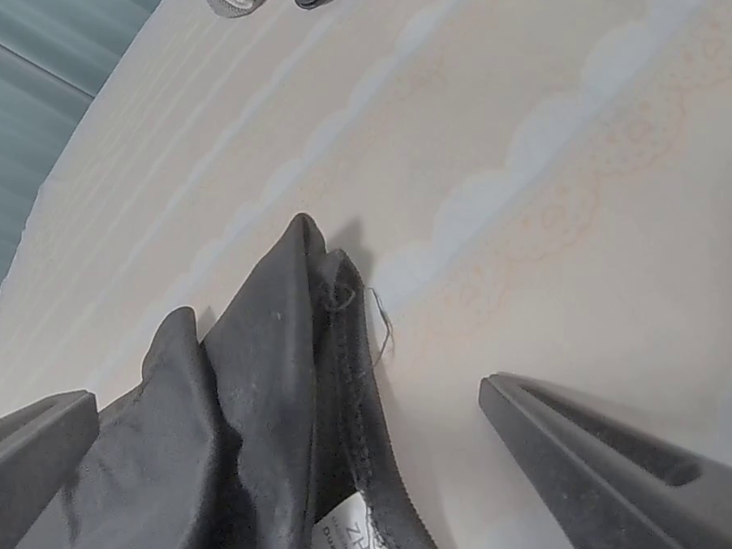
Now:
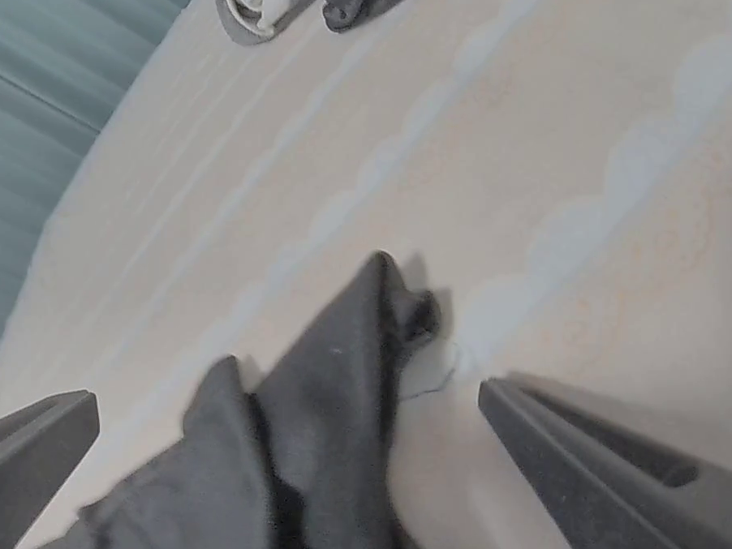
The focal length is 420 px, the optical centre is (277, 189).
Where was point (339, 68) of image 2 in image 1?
[303, 43]
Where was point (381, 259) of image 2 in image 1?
[303, 221]
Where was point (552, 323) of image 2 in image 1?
[445, 284]
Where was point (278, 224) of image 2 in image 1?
[237, 189]
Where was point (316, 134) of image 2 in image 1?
[277, 106]
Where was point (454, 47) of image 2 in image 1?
[400, 27]
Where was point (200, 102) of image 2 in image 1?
[184, 73]
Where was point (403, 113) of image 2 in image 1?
[349, 89]
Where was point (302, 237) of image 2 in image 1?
[254, 201]
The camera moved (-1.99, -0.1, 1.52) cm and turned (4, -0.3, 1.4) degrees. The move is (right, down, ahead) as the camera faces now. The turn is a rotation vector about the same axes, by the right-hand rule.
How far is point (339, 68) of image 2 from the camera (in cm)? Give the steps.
Match in image 1: (303, 43)
Lens distortion: small
Without the rotation = (303, 43) rotated by (-4, 0.3, -1.4) degrees = (301, 74)
Disparity in x = 301 − 339 = -38 px
Pixels from centre = 301 − 277 = 24 px
Depth = (focal length × move right − pixels from centre × move ahead) / disparity = (420 × (-1.99) − 24 × 1.52) / (-38) = (-835.8 − 36.48) / (-38) = -872.28 / (-38) = 23.0 cm
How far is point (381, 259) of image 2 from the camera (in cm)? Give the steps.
Match in image 1: (303, 221)
Lens distortion: small
Without the rotation = (303, 221) rotated by (-4, 0.3, -1.4) degrees = (307, 250)
Disparity in x = 307 − 381 = -74 px
Pixels from centre = 307 − 277 = 30 px
Depth = (focal length × move right − pixels from centre × move ahead) / disparity = (420 × (-1.99) − 30 × 1.52) / (-74) = (-835.8 − 45.6) / (-74) = -881.4 / (-74) = 11.9 cm
